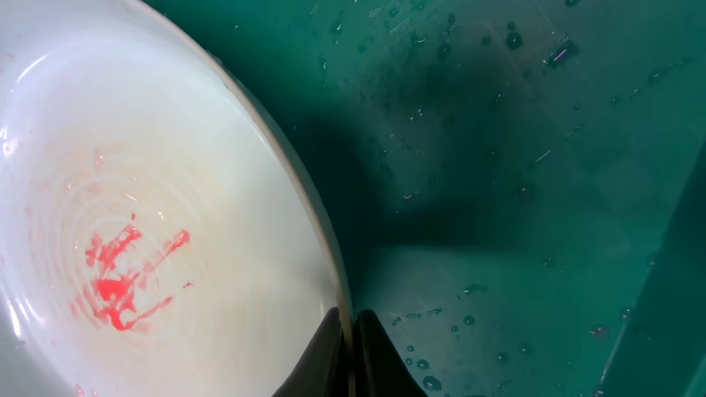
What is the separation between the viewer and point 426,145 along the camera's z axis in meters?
0.108

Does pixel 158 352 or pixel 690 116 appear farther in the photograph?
pixel 158 352

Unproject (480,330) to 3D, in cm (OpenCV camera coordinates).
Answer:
(4.4, 4.4, 11.9)

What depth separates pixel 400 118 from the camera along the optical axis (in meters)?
0.108

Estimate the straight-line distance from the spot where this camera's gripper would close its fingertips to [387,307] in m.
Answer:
0.034

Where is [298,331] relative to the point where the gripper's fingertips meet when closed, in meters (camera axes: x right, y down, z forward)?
(-0.016, 0.007, 0.017)

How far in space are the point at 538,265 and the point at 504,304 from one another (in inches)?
0.67

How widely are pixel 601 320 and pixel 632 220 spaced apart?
0.033 metres

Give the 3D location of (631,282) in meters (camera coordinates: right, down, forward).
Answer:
(0.082, 0.025, 0.104)

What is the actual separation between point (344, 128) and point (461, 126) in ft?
0.116

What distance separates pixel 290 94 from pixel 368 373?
85 millimetres

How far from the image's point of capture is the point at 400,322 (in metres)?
0.125

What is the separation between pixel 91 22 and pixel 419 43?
0.104m

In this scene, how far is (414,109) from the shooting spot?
10.6 centimetres

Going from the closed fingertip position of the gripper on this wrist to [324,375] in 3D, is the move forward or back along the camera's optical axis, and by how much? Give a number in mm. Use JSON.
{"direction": "back", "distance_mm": 35}

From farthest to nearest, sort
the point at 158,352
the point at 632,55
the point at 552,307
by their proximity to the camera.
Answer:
1. the point at 158,352
2. the point at 552,307
3. the point at 632,55

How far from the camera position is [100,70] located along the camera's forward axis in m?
0.116

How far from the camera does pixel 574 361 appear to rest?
0.114 m

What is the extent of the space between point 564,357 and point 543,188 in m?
0.057

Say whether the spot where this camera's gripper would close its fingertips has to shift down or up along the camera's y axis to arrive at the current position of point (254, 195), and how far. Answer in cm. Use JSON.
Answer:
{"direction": "up", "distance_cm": 3.5}

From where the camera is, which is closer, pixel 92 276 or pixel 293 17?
pixel 293 17

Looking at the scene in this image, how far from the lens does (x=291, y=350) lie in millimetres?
114

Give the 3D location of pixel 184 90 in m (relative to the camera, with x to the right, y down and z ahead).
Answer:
(-0.051, -0.033, 0.109)

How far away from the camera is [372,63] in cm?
10.6

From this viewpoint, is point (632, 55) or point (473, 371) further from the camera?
point (473, 371)

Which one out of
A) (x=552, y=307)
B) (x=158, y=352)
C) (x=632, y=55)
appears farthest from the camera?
(x=158, y=352)

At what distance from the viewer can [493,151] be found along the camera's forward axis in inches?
4.08
